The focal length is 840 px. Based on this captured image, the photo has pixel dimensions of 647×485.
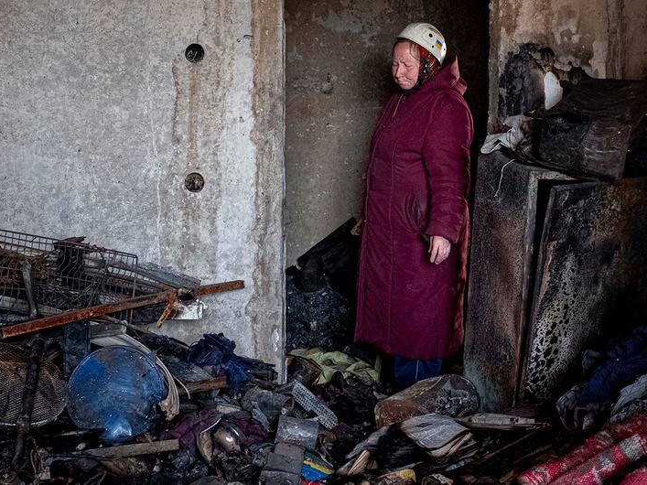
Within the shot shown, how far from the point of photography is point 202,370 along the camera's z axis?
4443 millimetres

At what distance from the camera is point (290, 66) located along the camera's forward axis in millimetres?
5934

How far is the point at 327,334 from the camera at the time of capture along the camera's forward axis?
5.58m

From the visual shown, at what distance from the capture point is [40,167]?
4.54 meters

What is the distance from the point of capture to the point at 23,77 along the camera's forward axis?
4477 mm

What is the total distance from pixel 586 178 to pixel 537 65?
2.95 feet

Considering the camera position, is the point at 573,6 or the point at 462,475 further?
the point at 573,6

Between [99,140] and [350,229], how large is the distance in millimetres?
2000

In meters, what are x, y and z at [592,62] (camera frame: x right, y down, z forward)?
(1.48, -0.99, 4.64)

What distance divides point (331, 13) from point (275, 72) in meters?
1.46

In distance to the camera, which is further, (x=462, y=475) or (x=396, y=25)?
(x=396, y=25)

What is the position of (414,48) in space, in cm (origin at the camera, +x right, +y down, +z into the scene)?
(49, -105, 456)

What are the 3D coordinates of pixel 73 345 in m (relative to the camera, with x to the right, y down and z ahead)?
(-1.21, 0.50, 4.09)

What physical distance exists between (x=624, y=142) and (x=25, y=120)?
9.99ft

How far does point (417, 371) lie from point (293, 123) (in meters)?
2.08

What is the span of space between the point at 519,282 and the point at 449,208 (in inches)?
22.6

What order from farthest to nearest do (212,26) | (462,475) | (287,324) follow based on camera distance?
1. (287,324)
2. (212,26)
3. (462,475)

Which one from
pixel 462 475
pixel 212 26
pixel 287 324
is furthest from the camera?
pixel 287 324

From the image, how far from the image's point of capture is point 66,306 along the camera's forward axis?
4.19 metres

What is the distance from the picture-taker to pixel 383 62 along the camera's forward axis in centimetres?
594

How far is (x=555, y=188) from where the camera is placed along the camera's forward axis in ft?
12.8

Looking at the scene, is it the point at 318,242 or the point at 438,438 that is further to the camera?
the point at 318,242

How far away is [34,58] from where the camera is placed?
4.47 metres
